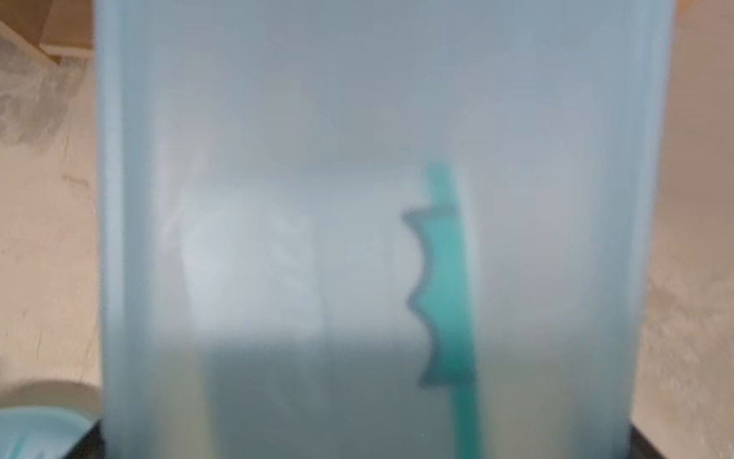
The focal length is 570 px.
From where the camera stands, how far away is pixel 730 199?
30.2 centimetres

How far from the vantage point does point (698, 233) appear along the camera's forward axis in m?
0.300

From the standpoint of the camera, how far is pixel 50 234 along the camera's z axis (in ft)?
1.052

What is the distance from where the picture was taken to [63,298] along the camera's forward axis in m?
0.314

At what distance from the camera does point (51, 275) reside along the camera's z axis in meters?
0.317

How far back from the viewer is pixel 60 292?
1.033 ft

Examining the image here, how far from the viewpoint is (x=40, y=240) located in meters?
0.321

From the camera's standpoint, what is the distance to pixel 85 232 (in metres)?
0.320
